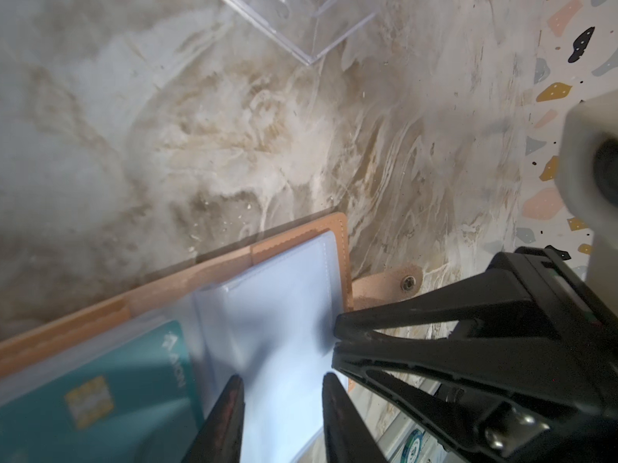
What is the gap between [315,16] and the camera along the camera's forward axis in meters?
0.115

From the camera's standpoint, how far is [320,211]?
12.9 cm

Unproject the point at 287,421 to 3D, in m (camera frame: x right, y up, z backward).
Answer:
(-0.010, -0.082, -0.116)

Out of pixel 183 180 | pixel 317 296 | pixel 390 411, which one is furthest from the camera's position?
pixel 390 411

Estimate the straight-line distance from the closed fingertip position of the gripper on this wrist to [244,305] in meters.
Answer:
0.032

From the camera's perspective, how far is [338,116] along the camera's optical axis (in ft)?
0.434

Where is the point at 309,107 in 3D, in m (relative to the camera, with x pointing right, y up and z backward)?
(-0.001, 0.051, -0.118)

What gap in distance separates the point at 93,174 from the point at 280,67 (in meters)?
0.077

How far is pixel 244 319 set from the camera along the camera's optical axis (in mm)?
95

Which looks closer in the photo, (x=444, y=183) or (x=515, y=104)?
(x=444, y=183)

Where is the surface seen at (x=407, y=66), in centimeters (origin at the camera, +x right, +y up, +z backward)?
(6.0, 9.6, -17.4)

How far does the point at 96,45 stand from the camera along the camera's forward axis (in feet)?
0.206

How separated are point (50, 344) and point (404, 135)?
0.196m

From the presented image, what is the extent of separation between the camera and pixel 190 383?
0.265 feet

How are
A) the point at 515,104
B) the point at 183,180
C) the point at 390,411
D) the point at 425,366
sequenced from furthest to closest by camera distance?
1. the point at 515,104
2. the point at 390,411
3. the point at 425,366
4. the point at 183,180

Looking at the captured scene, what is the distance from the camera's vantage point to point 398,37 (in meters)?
0.164

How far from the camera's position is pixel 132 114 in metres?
0.070

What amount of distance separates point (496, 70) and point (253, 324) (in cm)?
35.9

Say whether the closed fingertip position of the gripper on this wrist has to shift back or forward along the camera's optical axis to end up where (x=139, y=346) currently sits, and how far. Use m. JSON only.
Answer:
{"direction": "back", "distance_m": 0.023}

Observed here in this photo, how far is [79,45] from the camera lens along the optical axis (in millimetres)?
60

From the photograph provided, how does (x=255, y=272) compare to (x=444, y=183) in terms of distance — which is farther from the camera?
(x=444, y=183)

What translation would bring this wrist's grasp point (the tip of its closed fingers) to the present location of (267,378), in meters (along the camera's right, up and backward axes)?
(-0.007, -0.003, -0.014)

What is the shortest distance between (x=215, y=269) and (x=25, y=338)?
51 mm

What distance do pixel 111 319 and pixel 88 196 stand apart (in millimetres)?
33

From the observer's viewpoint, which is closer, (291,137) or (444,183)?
(291,137)

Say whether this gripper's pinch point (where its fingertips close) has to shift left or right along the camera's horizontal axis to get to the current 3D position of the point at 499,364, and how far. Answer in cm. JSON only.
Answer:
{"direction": "right", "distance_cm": 7.6}

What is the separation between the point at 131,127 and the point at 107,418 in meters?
0.075
